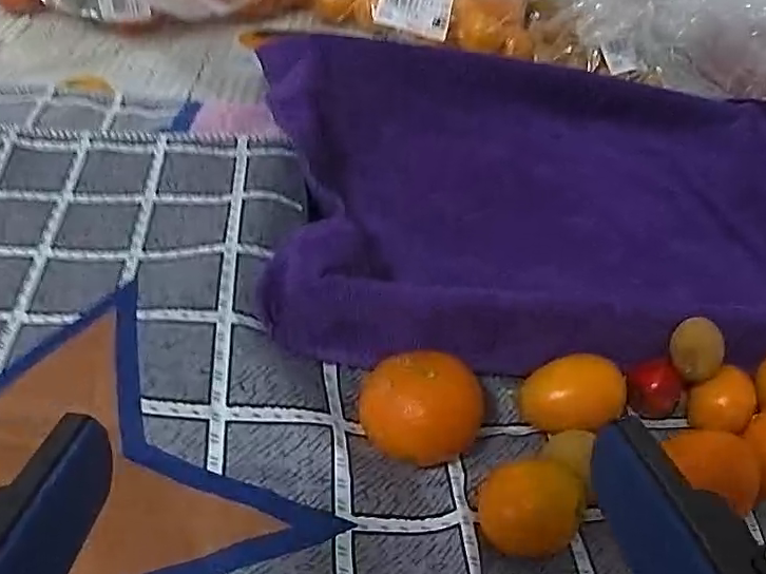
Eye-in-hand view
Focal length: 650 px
Q: Suppose the planner mirrors the frame horizontally. Which side, left or right, holds the purple towel at (505, 214)?
A: left
Q: Was the camera aimed too far left to have the purple towel at (505, 214) centred?
A: yes
